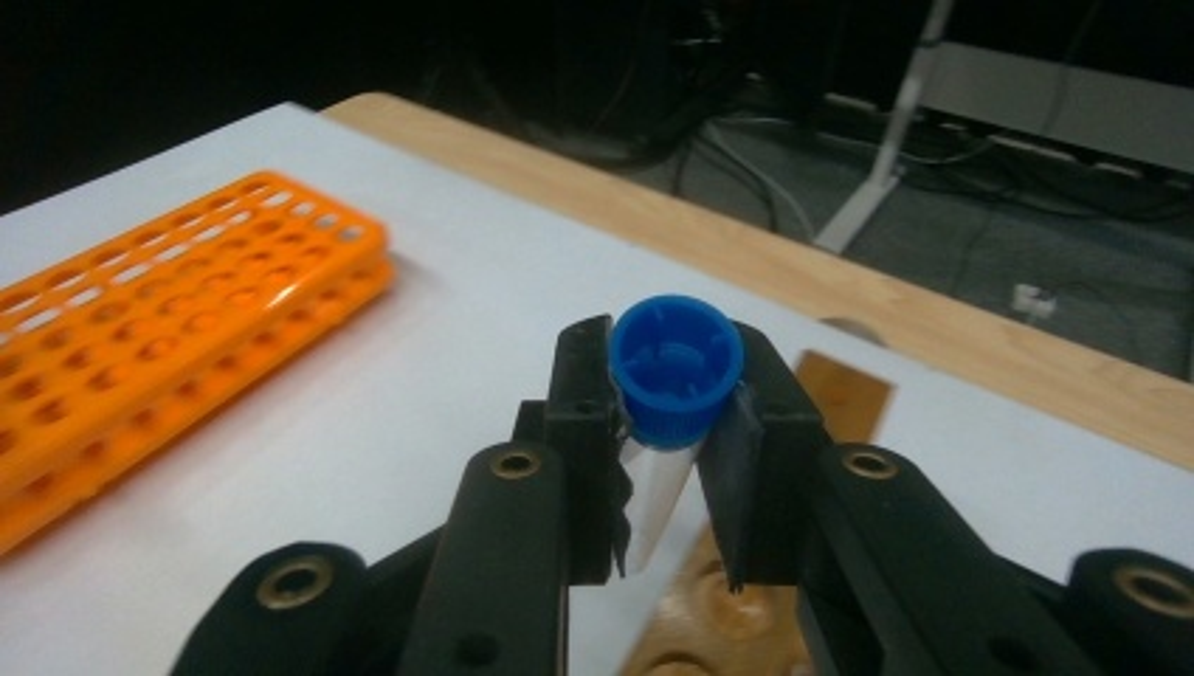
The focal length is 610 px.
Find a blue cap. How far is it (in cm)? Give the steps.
Location: (674, 342)
Edges: (656, 299), (702, 435)
Span in pixels = sqrt((702 - 656)**2 + (435 - 299)**2) = 144 px
Actual span ~ 2.2 cm
Distance = focal length * actual span / span in pixels = 610 * 2.2 / 144 = 9.3 cm
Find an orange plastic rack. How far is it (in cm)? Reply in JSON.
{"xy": [159, 319], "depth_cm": 30.0}
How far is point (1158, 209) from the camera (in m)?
1.552
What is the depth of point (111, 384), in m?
0.280
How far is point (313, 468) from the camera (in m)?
0.295
